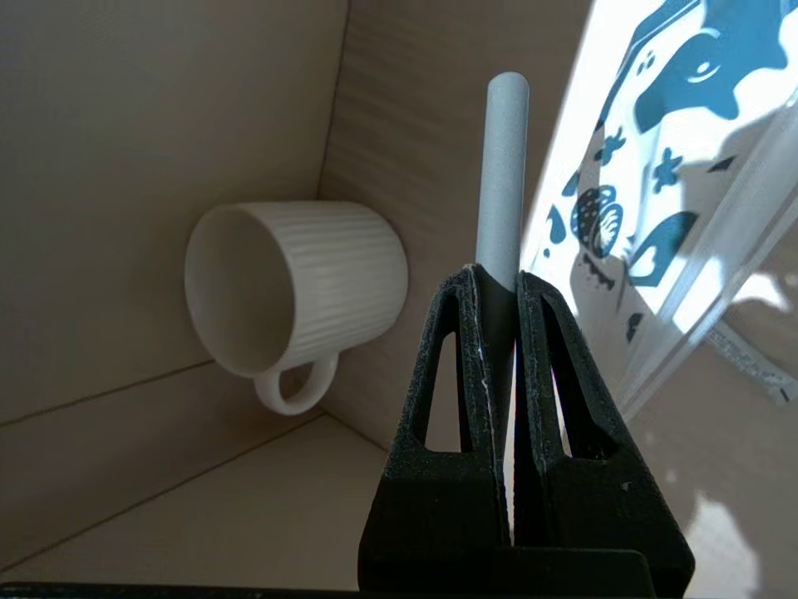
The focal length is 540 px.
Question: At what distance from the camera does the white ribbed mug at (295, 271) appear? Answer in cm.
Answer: 25.3 cm

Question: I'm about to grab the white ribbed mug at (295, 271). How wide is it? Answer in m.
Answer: 0.117 m

